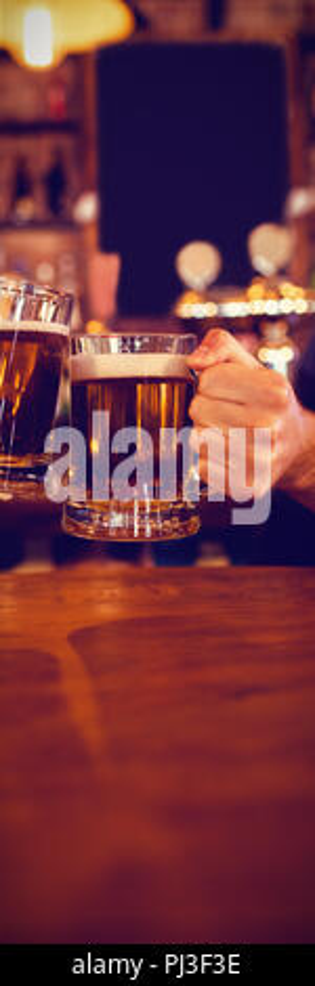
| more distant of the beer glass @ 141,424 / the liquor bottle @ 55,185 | the liquor bottle |
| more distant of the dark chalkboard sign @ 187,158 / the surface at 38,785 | the dark chalkboard sign @ 187,158 |
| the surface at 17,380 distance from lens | 1142 mm |
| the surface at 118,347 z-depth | 1145 mm |
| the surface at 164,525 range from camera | 1123 mm |
